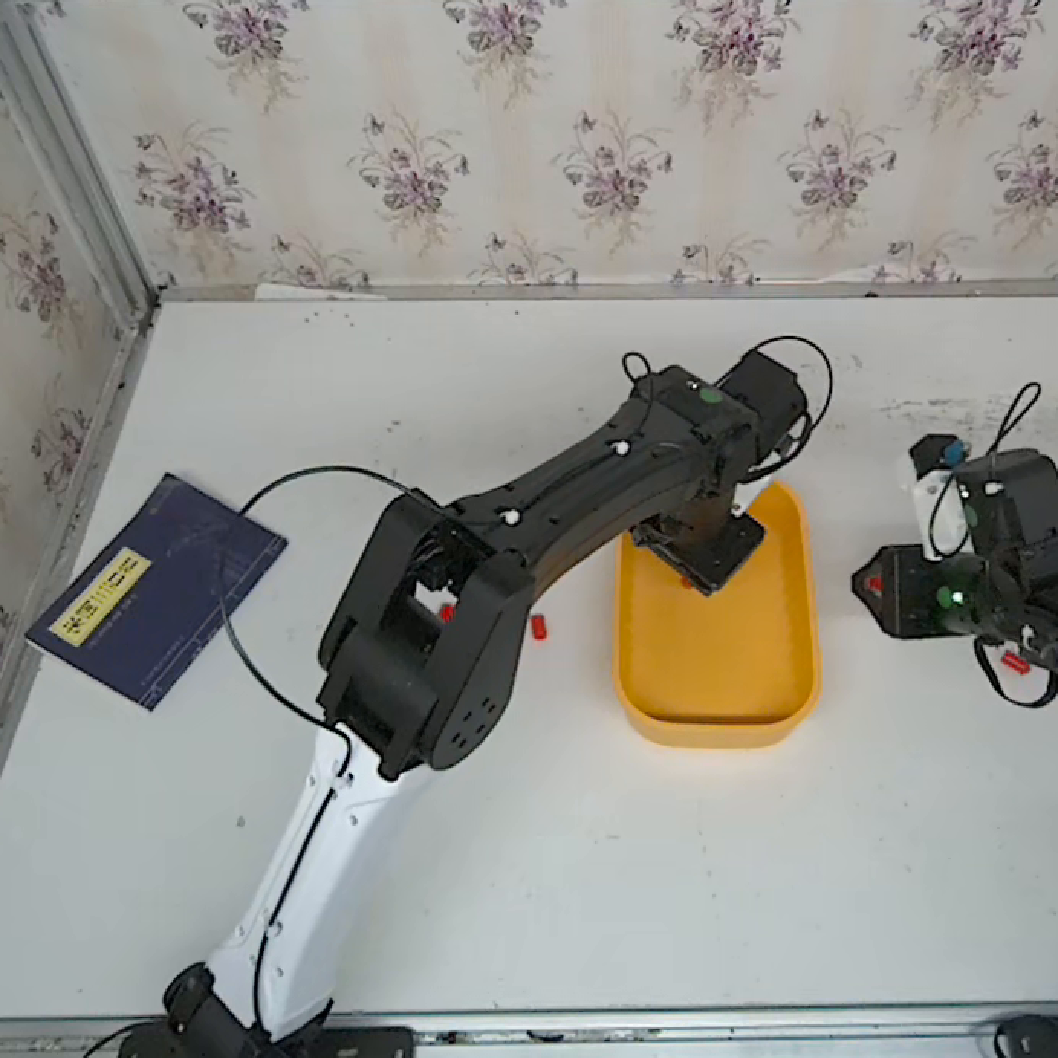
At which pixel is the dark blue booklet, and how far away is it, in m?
(136, 616), 0.959 m
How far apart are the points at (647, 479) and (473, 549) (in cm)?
12.3
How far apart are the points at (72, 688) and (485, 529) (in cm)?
54.4
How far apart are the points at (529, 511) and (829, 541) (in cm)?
48.7
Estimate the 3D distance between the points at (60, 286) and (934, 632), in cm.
90.2
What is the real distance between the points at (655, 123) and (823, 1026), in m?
0.80
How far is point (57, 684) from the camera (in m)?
0.94
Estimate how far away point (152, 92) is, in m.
1.07
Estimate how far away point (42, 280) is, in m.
1.10
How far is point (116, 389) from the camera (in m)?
1.20
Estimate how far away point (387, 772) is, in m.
0.59
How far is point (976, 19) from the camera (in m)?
1.04
